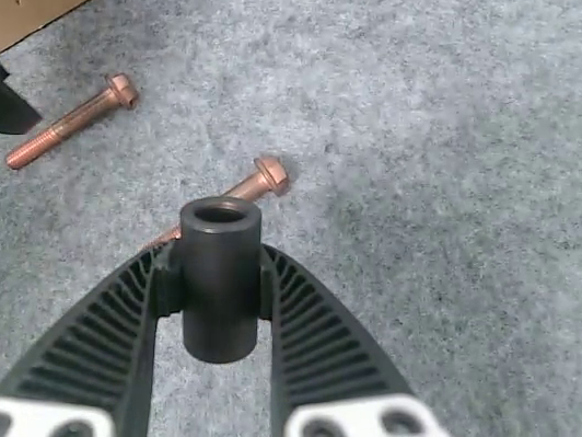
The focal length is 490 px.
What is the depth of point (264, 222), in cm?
22.7
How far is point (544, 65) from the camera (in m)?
0.24
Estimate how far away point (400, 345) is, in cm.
20.1
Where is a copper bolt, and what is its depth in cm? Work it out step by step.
Pixel: (119, 94)
Opposite edges: (9, 153), (133, 86)
Size in the image = √((133 − 9)² + (153 − 86)²) = 141 px
Real size ≈ 7.2 cm
Depth = focal length × real size / size in the image = 490 × 7.2 / 141 = 25.0 cm
